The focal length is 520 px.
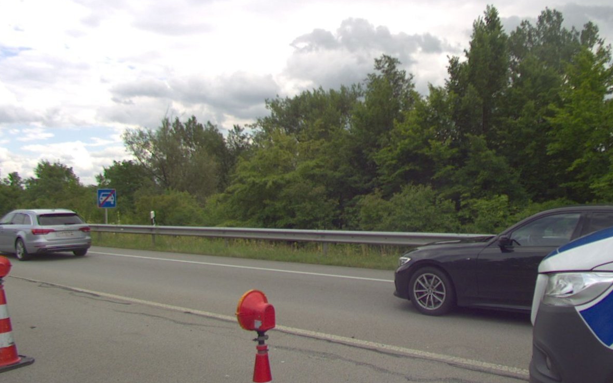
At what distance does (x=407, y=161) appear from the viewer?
63.5 ft

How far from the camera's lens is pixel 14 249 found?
50.5 ft

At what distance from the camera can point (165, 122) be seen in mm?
53233

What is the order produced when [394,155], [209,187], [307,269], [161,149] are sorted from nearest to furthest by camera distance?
[307,269] < [394,155] < [161,149] < [209,187]

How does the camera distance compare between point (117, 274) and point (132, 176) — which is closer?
point (117, 274)

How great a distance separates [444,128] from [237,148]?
2500 inches

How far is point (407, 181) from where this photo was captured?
20.0 metres

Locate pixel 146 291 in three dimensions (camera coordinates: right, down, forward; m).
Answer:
(-2.85, 1.74, 9.51)

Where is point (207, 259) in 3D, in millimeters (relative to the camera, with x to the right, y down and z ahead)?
(-2723, 1843, 14609)

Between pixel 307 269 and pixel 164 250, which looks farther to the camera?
pixel 164 250

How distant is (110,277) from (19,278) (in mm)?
2061

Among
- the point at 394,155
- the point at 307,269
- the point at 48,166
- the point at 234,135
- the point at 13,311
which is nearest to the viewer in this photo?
the point at 13,311

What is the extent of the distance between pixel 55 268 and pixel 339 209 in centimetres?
1244

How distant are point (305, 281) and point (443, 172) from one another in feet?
28.4

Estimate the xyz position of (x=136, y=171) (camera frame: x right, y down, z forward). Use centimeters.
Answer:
(-1664, -191, 5259)

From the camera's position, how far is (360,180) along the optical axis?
20.9 meters

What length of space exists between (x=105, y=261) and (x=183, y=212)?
1116cm

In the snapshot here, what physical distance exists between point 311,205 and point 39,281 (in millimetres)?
9729

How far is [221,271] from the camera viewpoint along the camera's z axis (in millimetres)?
11950

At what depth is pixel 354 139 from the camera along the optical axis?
22.2 meters

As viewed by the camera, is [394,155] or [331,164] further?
[331,164]

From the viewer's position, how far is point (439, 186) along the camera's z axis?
19139mm

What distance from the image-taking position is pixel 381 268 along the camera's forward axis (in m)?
11.6
